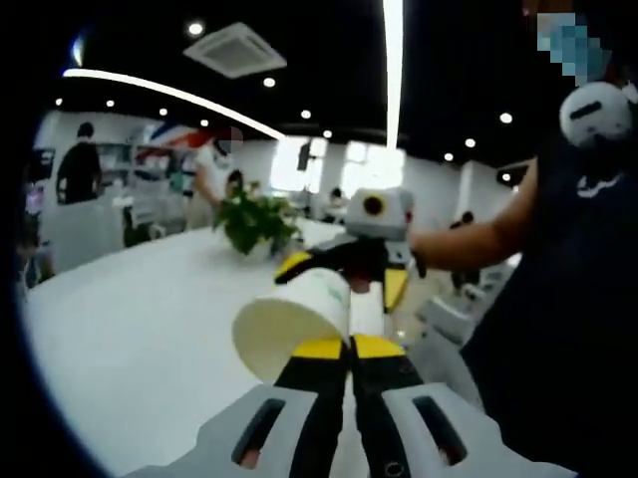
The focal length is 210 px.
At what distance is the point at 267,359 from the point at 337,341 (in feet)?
0.149

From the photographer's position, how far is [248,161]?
5.665 m

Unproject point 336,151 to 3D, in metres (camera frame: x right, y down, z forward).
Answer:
(-0.094, -2.556, 5.468)

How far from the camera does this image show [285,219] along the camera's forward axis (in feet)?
2.945

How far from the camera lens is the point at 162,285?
51.9cm

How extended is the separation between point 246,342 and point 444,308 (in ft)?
4.141

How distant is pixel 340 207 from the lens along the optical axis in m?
4.100

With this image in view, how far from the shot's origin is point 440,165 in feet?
16.484

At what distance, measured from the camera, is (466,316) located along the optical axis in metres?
1.015

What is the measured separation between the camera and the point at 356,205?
10.23 inches

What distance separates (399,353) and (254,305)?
0.241 feet

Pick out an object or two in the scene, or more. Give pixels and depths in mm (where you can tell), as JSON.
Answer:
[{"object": "paper cup", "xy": [299, 321], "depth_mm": 95}, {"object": "plant", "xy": [256, 221], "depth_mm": 761}, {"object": "table", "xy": [130, 329]}]

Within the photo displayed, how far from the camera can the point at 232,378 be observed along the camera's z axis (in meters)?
0.313

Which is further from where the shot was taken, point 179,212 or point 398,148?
point 398,148

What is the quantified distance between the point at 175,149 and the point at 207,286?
5.294 meters

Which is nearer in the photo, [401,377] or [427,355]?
[401,377]

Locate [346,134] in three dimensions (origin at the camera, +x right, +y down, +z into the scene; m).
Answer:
(0.181, -3.035, 5.325)

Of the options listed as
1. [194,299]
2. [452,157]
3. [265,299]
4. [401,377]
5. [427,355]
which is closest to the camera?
[401,377]
